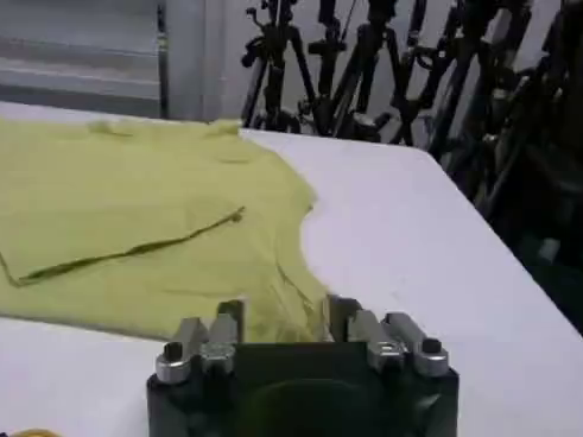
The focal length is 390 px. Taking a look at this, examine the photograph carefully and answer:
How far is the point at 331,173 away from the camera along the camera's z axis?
17.30 inches

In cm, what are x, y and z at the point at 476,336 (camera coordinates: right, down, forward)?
(11.3, 7.2, 24.1)

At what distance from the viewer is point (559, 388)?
0.214 m

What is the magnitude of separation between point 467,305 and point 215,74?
1.326m

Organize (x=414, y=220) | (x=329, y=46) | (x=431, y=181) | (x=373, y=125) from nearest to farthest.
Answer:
(x=414, y=220)
(x=431, y=181)
(x=329, y=46)
(x=373, y=125)

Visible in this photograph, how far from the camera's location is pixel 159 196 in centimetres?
34.6

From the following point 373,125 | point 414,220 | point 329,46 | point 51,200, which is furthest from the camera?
point 373,125

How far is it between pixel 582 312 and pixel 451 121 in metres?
0.585

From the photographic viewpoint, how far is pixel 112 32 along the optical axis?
124.2cm

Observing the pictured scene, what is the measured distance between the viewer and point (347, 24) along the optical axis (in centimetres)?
126.3

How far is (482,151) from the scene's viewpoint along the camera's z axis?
1.061 meters

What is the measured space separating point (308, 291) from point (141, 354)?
10.7 centimetres

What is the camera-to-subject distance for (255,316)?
233mm

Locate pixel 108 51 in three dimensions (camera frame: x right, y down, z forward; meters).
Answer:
(-0.585, -0.532, 1.241)

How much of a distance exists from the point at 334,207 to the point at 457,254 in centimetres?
11.4

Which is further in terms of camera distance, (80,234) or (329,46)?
(329,46)

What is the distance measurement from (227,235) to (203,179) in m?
0.103

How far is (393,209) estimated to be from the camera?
38.0 cm

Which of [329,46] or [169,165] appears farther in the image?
[329,46]

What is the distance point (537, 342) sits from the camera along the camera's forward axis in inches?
9.59

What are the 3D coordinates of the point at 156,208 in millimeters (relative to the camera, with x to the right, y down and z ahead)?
(-112, -8, 321)

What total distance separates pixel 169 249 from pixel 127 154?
0.187 m

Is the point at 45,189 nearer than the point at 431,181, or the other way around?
the point at 45,189
